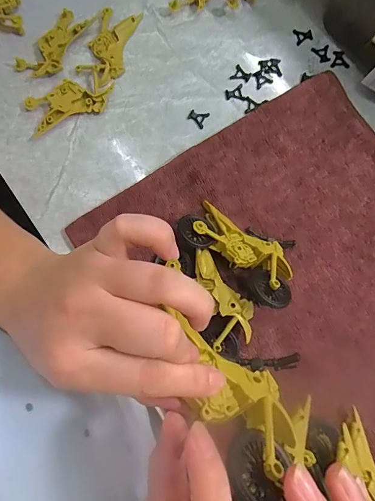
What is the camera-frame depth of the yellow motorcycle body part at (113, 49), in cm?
41.6
